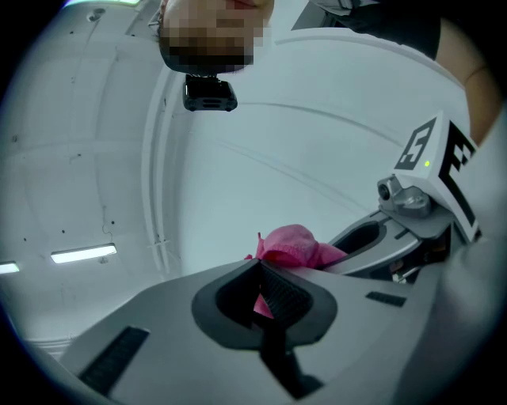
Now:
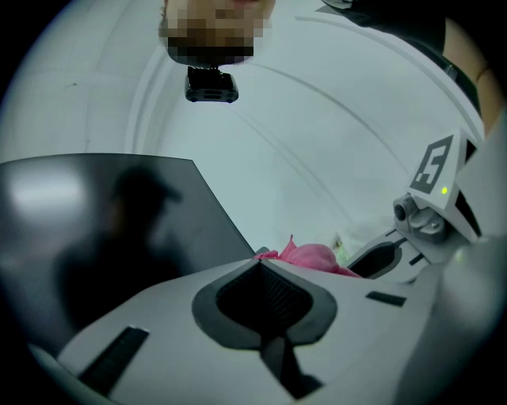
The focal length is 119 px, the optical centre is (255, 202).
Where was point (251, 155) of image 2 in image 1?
[289, 201]
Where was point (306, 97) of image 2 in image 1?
[329, 128]
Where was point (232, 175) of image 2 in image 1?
[272, 223]
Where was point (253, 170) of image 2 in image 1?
[297, 215]
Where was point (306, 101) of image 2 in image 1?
[331, 132]
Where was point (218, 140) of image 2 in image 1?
[245, 190]
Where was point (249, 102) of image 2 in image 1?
[268, 145]
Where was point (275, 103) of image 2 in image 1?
[298, 141]
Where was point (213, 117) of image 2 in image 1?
[231, 167]
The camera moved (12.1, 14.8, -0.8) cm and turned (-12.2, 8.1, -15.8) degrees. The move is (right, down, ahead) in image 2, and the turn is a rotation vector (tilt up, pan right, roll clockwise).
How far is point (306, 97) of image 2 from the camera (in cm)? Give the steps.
Match in image 1: (329, 128)
Lens distortion: too large to triangulate
Depth by eye ≈ 39.2 cm
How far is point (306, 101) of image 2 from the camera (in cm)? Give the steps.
Match in image 1: (331, 132)
Lens distortion: too large to triangulate
Depth by eye ≈ 39.7 cm
